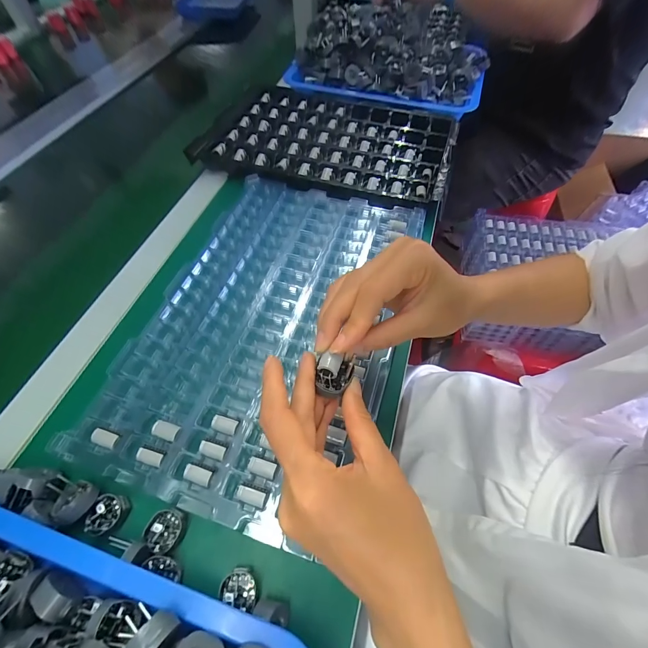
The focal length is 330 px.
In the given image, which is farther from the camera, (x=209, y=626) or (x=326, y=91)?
(x=326, y=91)

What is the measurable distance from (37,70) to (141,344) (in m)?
1.12

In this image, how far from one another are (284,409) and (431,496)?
31.0 centimetres

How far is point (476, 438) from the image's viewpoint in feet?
1.24

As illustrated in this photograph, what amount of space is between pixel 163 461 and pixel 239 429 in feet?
0.20

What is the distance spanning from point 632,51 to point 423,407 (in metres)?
0.81

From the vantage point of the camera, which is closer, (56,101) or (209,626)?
(209,626)

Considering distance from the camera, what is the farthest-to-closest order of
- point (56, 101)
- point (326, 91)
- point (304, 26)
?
point (56, 101) > point (304, 26) > point (326, 91)

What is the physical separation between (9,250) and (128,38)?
0.83 m

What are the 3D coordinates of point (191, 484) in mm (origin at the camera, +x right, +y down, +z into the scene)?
(-98, 120, 249)

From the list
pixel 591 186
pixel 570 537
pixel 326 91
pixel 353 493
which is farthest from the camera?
pixel 591 186

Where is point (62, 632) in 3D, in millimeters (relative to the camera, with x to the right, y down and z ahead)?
(-164, 193, 209)

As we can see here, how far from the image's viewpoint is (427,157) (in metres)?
0.46

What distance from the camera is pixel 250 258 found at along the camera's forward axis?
37.2 cm

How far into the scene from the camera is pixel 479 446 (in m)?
0.37

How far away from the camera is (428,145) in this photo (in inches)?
18.75

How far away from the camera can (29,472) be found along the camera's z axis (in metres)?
0.26

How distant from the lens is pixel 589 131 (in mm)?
730

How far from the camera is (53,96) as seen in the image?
983mm

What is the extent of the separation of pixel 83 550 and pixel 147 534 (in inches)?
1.51

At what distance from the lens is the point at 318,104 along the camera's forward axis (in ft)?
1.77

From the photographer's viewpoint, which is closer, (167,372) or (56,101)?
(167,372)

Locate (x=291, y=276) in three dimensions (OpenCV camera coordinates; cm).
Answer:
(-3.6, -5.2, 36.3)
